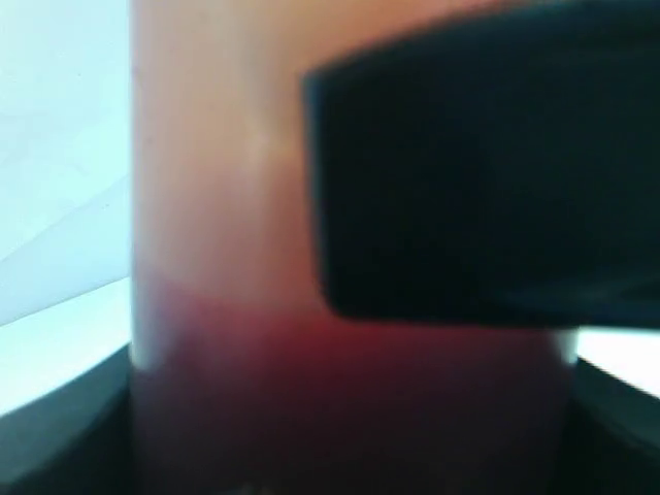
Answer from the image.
- Is the separation between pixel (646, 400) and the camera under 200 mm? Answer yes or no.
- yes
- Is the separation between pixel (116, 87) and the camera under 700 mm? Answer yes or no.
- yes
- Is the separation between pixel (91, 146) and the camera under 790 mm? Answer yes or no.
- yes
- Is the separation between pixel (17, 334) and the camera under 890 mm? Answer yes or no.
- yes
- Is the separation between pixel (125, 403) and the camera under 140 mm? Answer yes or no.
- yes
- Is the separation between pixel (27, 233) and the camera under 230 mm? Answer yes or no.
- no
- is pixel (63, 365) closer than 210 mm to the camera
Answer yes or no.
- no
- Distance of pixel (27, 233) relative to pixel (63, 365)? Use millimetres.
- 112 mm
